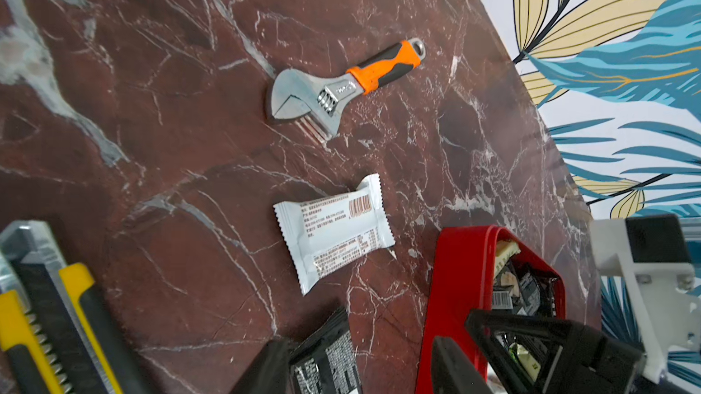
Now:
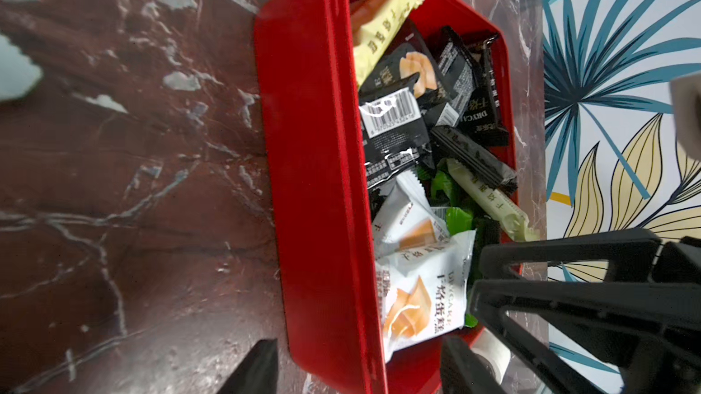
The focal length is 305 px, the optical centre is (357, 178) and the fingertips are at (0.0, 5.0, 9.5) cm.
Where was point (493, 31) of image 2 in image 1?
[555, 274]
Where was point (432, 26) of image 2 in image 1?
[518, 259]
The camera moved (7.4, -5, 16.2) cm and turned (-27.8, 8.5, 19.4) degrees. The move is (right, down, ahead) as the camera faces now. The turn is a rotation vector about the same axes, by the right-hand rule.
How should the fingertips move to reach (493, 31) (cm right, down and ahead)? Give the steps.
Match in image 1: (555, 274)
Lens distortion: small, but non-square pixels can throw off triangulation
Depth: about 22.5 cm
Right of the camera: about 10.0 cm
Down from the camera: about -10.2 cm
Offset = (right, down, depth) - fingertips = (10.0, -10.2, 22.5) - (0.0, 5.0, 9.5) = (10.0, -15.2, 13.0) cm
Between the fingers? no
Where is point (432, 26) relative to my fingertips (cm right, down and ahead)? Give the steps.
Match in image 1: (518, 259)
Lens distortion: small, but non-square pixels can throw off triangulation
Depth: about 20.8 cm
Right of the camera: about 5.1 cm
Down from the camera: about -9.7 cm
Offset = (right, down, depth) - fingertips = (5.1, -9.7, 20.8) - (0.0, 5.0, 9.5) = (5.1, -14.7, 11.3) cm
Between the fingers? no
